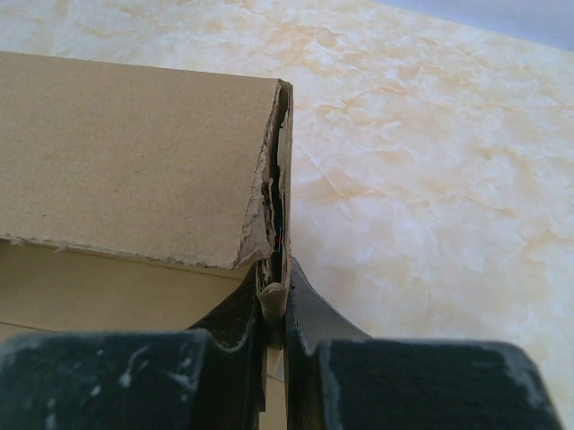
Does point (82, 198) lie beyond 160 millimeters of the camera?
no

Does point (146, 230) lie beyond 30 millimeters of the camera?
yes

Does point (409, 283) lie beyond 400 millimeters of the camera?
no

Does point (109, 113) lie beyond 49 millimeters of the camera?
yes

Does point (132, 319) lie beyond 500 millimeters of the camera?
no

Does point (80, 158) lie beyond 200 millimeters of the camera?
no

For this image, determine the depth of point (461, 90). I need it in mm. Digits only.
335

